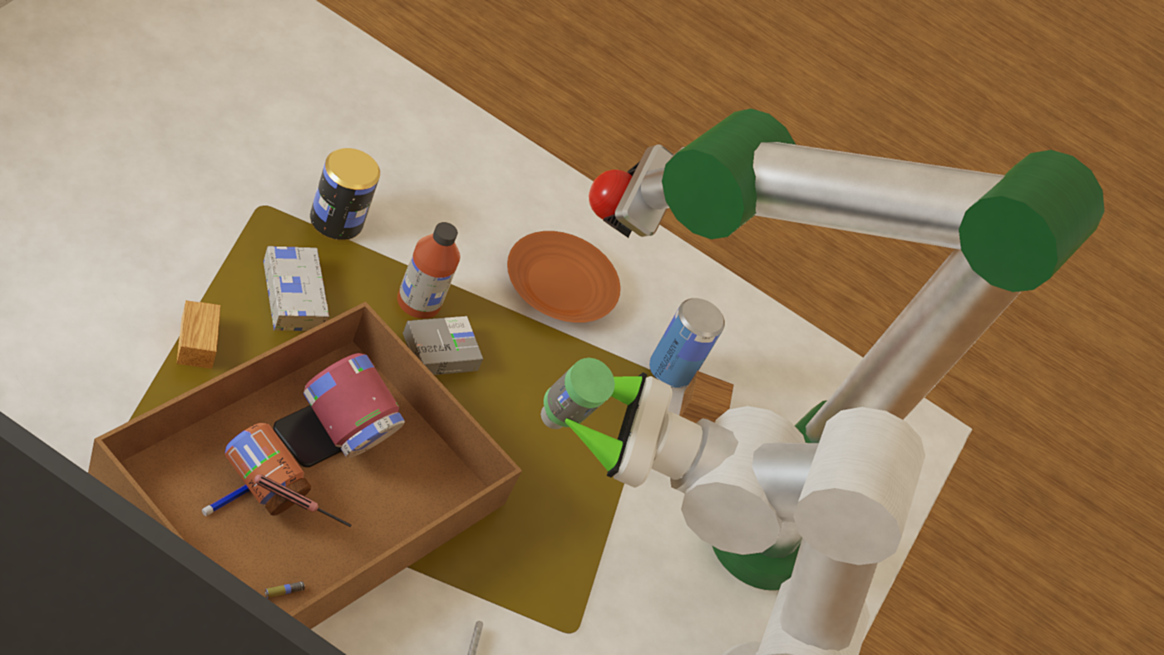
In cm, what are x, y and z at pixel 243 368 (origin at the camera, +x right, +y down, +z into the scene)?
(-40.2, 4.9, 203.4)

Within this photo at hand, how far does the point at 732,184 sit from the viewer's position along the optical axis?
1.797 m

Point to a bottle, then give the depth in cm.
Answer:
[578, 393], 175.6 cm

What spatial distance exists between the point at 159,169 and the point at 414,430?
0.511 metres

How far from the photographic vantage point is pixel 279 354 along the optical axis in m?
2.078

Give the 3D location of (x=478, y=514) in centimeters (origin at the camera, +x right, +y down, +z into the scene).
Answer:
(-12.5, 22.7, 207.5)

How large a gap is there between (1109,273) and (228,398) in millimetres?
2585

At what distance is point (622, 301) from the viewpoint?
2.408 metres

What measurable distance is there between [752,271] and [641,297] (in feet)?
4.114

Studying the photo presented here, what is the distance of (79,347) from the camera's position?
207.0cm

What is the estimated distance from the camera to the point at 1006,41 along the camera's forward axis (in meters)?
4.507

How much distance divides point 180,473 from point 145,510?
116 millimetres

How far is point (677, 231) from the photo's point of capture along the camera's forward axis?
364.8cm

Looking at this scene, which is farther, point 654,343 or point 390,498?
point 654,343

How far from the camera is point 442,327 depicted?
2.234m

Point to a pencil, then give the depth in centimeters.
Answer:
(225, 500), 198.5 centimeters

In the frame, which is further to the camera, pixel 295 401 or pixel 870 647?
pixel 870 647

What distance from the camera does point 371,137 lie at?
2.453m

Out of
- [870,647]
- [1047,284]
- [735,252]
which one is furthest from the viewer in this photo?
[1047,284]
